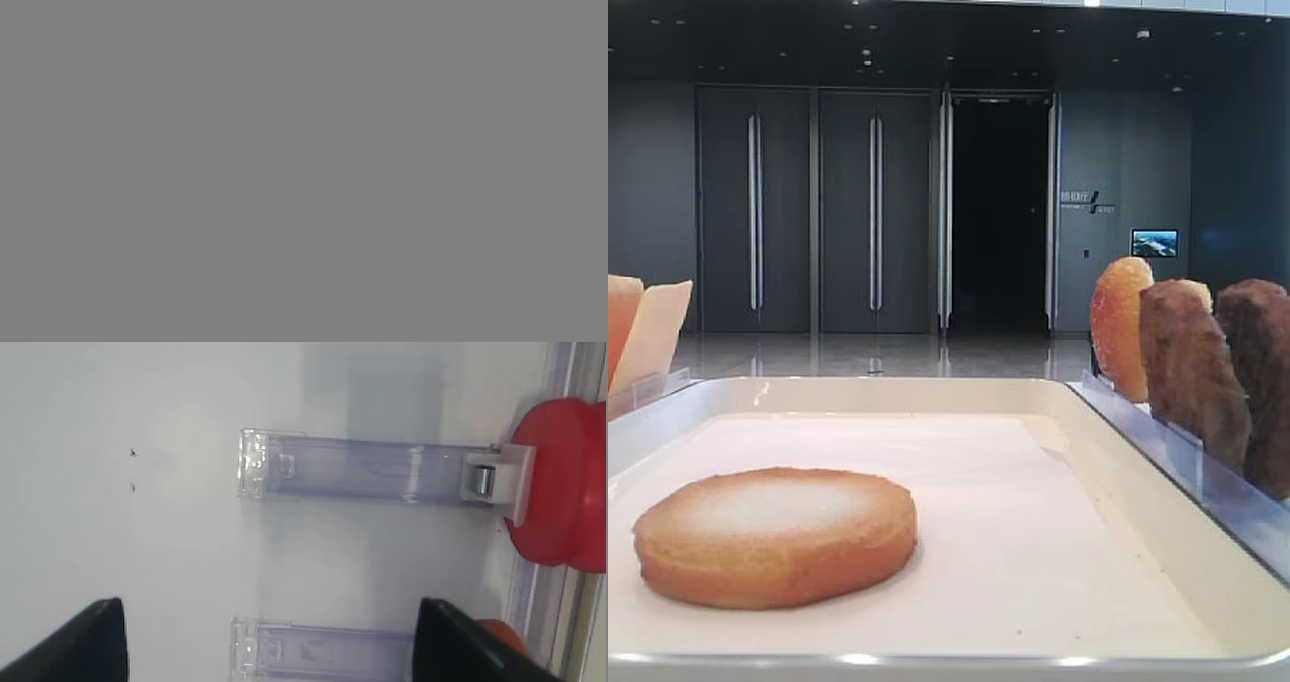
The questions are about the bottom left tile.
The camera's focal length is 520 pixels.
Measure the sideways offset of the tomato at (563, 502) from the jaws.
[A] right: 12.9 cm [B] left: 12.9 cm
[A] right: 12.9 cm
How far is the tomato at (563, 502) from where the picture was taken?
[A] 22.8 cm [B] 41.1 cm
[A] 22.8 cm
